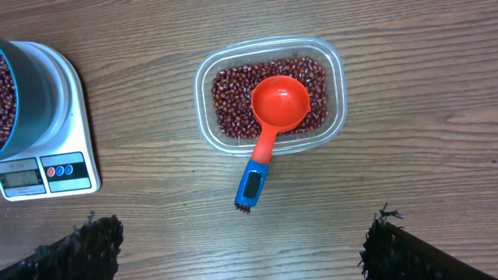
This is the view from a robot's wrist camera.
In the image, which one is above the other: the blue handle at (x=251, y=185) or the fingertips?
the blue handle at (x=251, y=185)
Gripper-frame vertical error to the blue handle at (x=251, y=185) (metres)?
0.078 down
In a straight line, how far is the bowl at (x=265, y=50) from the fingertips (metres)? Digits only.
0.216
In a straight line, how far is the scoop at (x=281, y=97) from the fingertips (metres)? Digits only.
0.211
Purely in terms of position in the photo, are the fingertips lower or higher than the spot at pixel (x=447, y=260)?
higher
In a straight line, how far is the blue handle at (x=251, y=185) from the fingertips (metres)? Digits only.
0.162
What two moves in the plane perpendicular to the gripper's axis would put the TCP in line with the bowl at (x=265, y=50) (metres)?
0.019 right, 0.046 up
